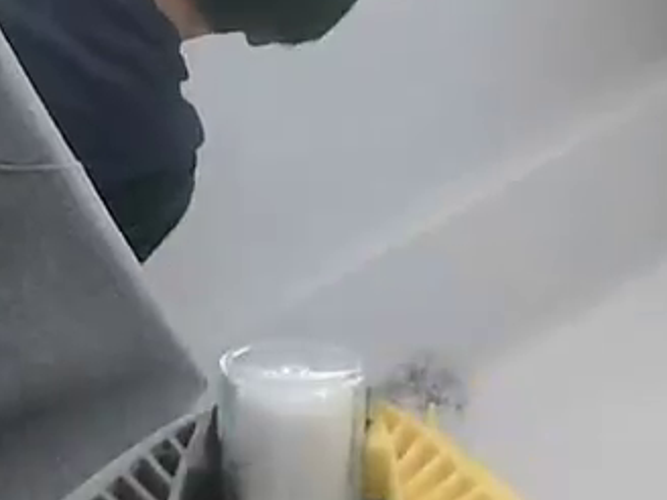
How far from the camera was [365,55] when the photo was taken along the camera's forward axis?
1.60m

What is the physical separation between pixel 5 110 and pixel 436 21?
111.0 centimetres

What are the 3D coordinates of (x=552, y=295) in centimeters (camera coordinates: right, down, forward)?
(37.4, 7.8, 156.6)

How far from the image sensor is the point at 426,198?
166.0 centimetres

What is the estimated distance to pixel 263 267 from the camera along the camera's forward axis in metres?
1.65

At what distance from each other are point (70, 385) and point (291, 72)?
979mm

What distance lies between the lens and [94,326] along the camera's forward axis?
684mm

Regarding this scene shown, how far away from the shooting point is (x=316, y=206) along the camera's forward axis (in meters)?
1.64

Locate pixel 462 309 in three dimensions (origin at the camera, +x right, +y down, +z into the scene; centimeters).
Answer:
(21.9, 10.2, 155.2)

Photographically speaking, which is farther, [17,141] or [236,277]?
[236,277]

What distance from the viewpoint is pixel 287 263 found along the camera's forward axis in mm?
1653

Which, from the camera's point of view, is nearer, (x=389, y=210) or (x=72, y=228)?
(x=72, y=228)

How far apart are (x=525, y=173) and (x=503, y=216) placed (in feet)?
0.26

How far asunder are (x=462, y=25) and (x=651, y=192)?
1.416 ft

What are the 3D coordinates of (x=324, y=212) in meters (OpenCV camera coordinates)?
(-0.016, -0.067, 1.646)

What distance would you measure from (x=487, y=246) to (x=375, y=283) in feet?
0.65

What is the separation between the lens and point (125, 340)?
69.8 cm

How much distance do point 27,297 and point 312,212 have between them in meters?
1.00

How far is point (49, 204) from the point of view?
64.5 cm

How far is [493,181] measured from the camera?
1.55 m

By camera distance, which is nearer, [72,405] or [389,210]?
[72,405]
